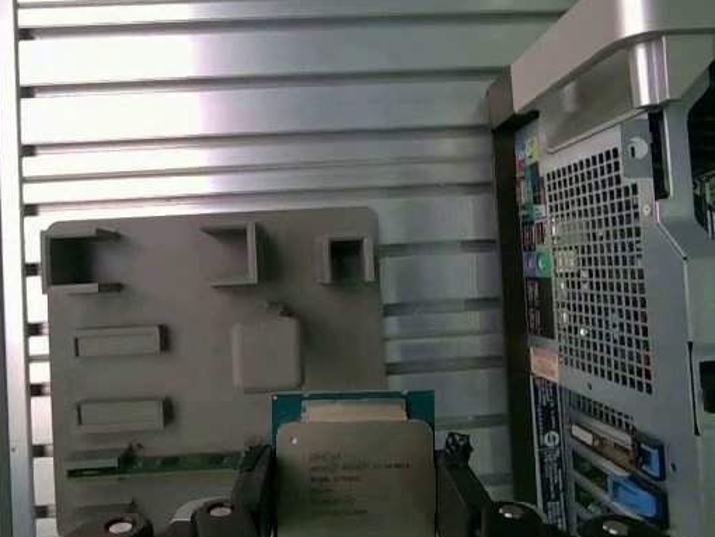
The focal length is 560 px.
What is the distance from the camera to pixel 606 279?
0.904 ft

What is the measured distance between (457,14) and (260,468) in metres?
0.344

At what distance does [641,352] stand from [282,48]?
11.10 inches

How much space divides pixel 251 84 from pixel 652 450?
0.307 m

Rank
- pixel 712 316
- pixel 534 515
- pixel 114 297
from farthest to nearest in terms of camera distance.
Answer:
pixel 114 297 > pixel 712 316 > pixel 534 515

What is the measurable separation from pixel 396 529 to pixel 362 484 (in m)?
0.015

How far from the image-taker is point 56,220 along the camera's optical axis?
35.6 centimetres

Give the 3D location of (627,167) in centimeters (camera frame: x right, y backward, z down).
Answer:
(11.7, -24.6, -4.4)

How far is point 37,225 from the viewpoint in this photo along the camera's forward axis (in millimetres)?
354

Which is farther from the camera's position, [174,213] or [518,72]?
[174,213]

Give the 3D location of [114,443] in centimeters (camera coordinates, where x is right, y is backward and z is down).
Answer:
(-15.7, -35.0, 11.3)

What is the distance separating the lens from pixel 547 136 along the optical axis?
0.325m

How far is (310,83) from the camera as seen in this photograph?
1.224ft

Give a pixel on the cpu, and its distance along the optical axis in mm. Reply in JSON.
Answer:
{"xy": [355, 497], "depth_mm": 151}

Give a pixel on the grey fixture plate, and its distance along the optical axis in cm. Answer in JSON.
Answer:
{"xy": [182, 370], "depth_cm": 35.7}

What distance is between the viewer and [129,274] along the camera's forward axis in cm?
35.4

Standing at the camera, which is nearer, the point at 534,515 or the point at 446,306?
the point at 534,515

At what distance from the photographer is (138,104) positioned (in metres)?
0.360

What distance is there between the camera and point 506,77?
13.31 inches
